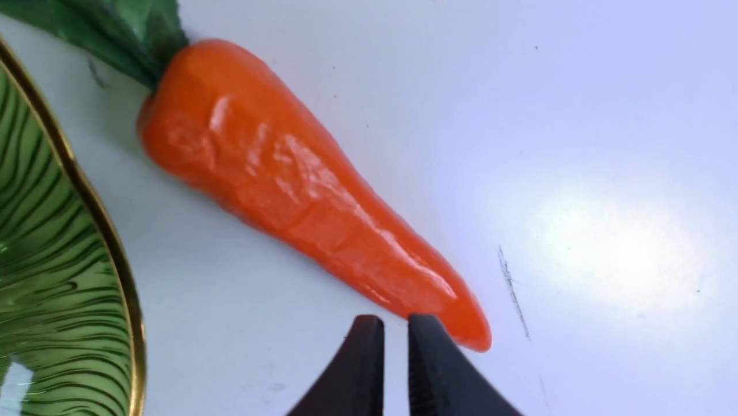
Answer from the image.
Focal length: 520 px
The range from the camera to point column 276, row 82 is 0.157 metres.
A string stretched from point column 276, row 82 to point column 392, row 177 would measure 0.056 metres.
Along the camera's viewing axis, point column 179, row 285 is 0.179 metres out.
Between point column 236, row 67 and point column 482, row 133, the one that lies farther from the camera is point column 482, row 133.
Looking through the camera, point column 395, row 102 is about 0.188 metres away.
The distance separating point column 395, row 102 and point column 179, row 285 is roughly 0.098 metres.
